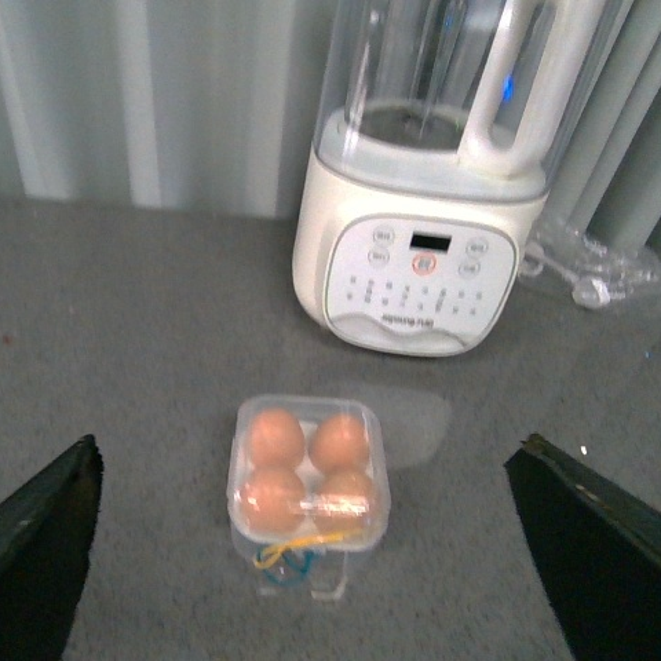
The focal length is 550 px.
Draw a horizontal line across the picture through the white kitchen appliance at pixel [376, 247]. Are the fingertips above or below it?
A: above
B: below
B
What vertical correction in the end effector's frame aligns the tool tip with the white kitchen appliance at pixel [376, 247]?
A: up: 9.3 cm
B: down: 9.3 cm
B
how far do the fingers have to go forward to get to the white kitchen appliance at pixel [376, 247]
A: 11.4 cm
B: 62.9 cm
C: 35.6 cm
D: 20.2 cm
C
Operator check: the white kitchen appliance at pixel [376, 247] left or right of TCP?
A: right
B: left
A
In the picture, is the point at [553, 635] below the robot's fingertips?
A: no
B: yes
B
